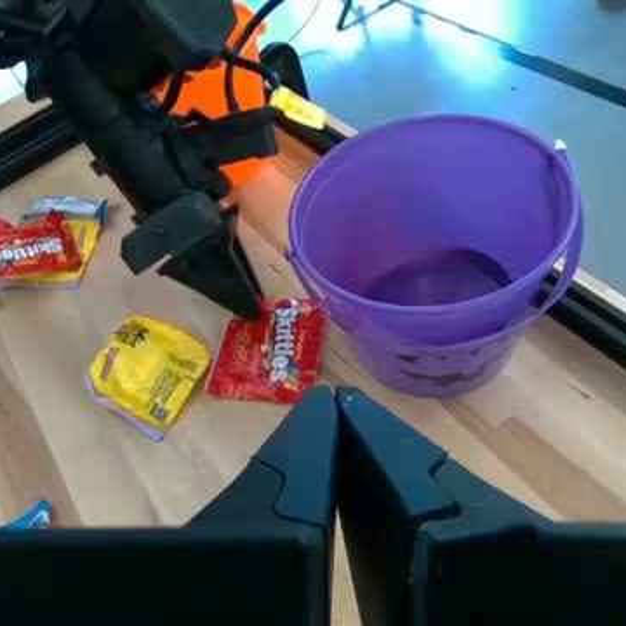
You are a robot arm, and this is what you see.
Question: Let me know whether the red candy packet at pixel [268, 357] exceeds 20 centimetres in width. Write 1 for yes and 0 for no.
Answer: 0

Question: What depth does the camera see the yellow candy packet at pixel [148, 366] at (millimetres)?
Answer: around 393 millimetres

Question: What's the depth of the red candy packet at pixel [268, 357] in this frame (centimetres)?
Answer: around 38.9 centimetres

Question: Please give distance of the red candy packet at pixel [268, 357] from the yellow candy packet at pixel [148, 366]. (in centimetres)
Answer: around 8.4 centimetres

